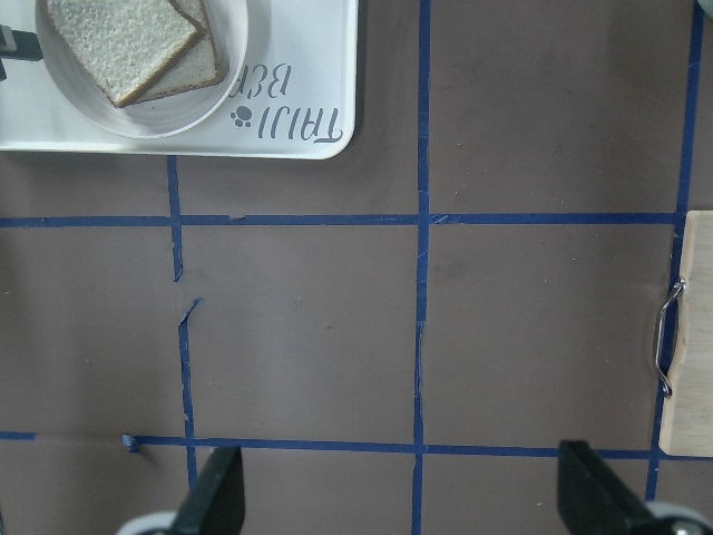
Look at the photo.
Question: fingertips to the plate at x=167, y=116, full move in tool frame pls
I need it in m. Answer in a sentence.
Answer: To bring the fingertips to the plate at x=167, y=116, the gripper must move 0.20 meters to the left, 0.16 meters up and 0.36 meters forward.

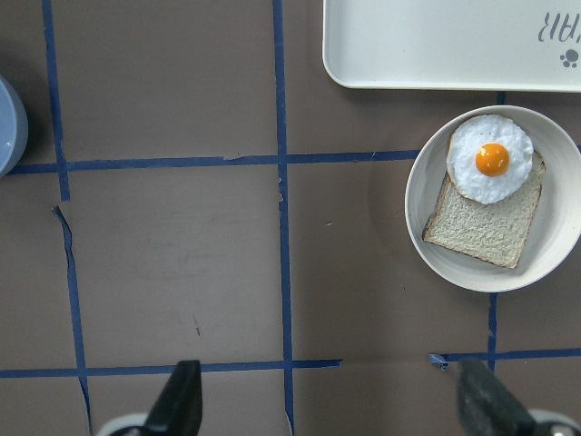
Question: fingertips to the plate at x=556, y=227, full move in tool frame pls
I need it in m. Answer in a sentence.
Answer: To bring the fingertips to the plate at x=556, y=227, the gripper must move 0.28 meters to the right, 0.01 meters up and 0.31 meters forward.

